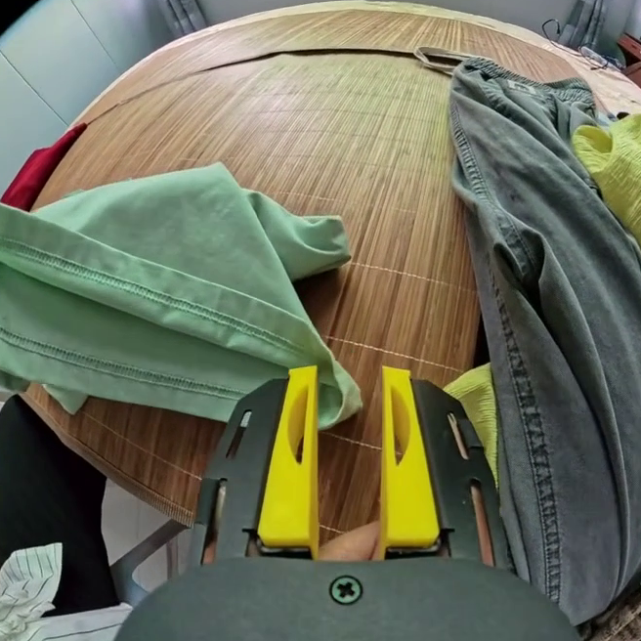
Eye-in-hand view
measured depth of point 373,324: 0.21 metres
point 526,339 depth (from camera): 0.14 metres
point 144,441 z-depth: 0.21 metres
